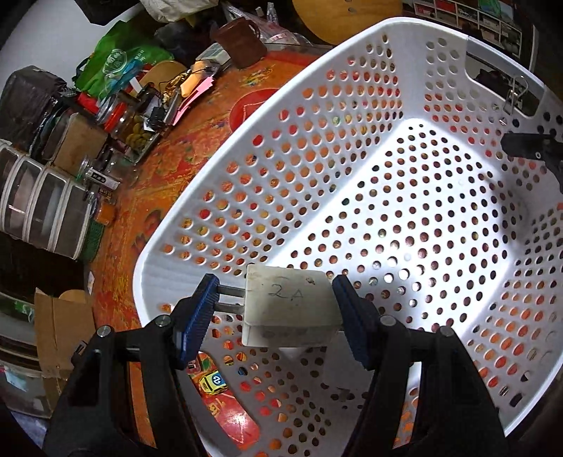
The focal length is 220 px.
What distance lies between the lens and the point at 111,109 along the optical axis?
37.6cm

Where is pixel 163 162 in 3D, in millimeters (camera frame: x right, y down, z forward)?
(-246, -133, 421)

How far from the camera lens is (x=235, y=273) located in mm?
193

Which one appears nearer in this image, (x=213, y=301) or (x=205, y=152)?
(x=213, y=301)

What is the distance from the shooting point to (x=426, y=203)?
6.28 inches

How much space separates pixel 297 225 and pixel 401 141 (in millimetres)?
141

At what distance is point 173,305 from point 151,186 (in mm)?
373

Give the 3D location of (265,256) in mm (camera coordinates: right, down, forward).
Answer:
(-9, 31, 202)

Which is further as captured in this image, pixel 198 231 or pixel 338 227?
pixel 338 227

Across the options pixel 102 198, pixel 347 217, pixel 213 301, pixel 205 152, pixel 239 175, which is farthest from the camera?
pixel 102 198

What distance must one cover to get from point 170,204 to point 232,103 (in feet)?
0.734

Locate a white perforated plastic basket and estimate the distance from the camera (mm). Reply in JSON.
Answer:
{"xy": [404, 225], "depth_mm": 163}

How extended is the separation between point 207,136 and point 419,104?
1.130ft

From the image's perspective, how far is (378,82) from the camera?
141mm

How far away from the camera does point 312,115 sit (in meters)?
0.135

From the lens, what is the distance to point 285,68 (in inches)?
13.42

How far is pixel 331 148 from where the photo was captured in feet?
0.543

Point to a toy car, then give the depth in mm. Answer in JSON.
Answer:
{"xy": [213, 381], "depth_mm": 180}

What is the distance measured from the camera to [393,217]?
16.9 cm
